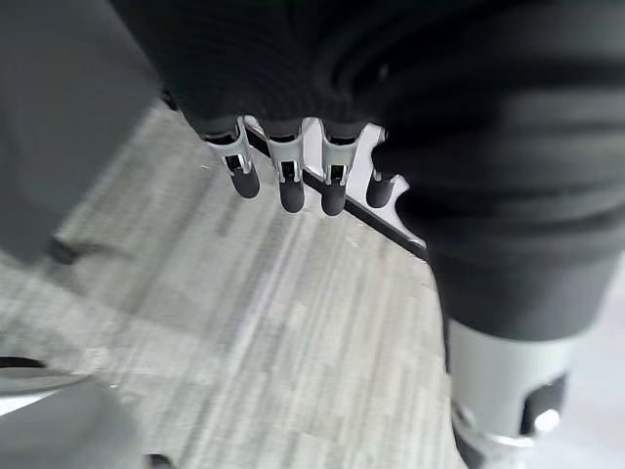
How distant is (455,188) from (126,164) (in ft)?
2.123

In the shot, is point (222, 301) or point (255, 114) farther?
point (222, 301)

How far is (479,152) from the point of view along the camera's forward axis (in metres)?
0.049

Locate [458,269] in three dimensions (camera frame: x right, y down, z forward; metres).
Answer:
(0.028, 0.003, 0.061)

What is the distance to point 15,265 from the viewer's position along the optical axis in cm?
44.9

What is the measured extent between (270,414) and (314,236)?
387mm

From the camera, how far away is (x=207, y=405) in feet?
1.773

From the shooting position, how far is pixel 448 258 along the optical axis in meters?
0.062

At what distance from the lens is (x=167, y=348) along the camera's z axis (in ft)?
1.729

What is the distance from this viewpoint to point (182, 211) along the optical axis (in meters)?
0.587

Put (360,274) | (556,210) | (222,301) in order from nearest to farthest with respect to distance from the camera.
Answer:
(556,210) < (222,301) < (360,274)

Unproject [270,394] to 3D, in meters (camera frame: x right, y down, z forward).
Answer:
(-0.092, 0.274, 0.600)

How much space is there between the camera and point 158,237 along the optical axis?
55.6 centimetres

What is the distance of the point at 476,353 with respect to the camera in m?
0.067

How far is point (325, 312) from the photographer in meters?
0.700

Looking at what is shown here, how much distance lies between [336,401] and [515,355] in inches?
26.73

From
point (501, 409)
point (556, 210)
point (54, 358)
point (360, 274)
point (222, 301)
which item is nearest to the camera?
point (556, 210)

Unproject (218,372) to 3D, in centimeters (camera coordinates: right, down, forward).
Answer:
(-18.3, 21.6, 55.9)

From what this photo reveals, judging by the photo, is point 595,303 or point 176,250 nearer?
point 595,303

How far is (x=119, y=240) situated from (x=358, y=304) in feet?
1.703

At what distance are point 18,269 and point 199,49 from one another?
57.1cm

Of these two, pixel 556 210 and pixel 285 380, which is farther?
pixel 285 380

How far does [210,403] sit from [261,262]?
0.905 ft
